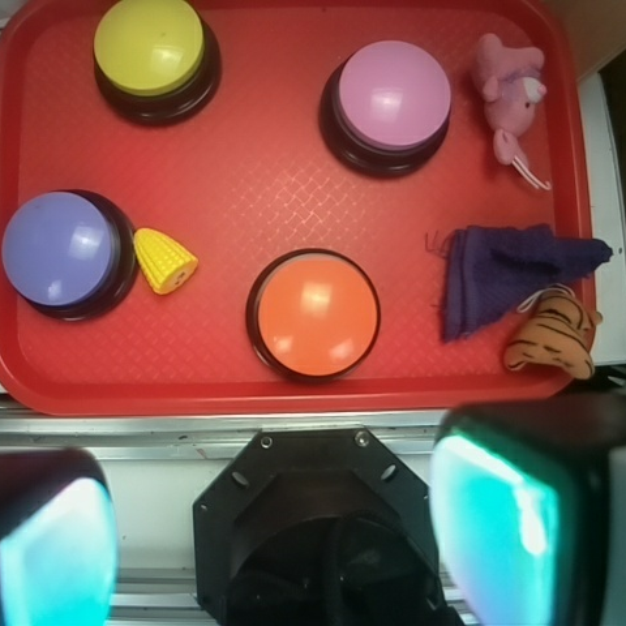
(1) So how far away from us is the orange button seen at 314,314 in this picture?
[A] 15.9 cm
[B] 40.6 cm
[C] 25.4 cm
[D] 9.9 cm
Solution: [C]
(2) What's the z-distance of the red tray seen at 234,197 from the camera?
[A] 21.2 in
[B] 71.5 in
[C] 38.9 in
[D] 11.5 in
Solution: [D]
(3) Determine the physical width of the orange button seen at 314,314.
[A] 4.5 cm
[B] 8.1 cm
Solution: [B]
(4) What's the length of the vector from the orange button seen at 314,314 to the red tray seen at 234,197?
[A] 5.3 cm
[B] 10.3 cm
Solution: [B]
